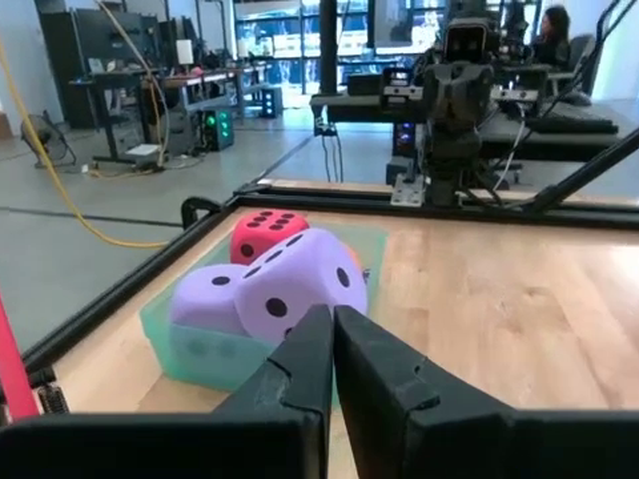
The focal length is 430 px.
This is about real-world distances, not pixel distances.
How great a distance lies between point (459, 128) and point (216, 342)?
0.509m

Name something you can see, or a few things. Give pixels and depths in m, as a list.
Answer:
- red die (266, 232): 0.488 m
- lavender dice (286, 285): 0.315 m

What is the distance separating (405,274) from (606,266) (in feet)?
0.859

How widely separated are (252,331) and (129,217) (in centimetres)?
293.2

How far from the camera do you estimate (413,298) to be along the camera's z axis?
51.3 cm

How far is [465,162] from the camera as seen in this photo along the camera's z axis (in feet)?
2.348

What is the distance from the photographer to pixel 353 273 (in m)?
0.360

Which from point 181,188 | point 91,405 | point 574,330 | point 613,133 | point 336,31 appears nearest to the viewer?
point 91,405

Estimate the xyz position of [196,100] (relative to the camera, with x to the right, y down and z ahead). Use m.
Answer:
(-1.360, -1.528, 4.660)

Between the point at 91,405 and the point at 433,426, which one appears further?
the point at 91,405

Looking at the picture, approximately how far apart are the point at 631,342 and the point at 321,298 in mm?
333

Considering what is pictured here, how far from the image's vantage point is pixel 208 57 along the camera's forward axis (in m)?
4.808

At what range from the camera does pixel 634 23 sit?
4.726 m

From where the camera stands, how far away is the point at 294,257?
32.4 cm

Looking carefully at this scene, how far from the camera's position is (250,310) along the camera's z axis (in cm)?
33.0

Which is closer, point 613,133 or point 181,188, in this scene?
point 613,133

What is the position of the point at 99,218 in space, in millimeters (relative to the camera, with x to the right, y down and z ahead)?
(-1561, -146, 2939)

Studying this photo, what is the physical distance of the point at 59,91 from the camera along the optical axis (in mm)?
5030
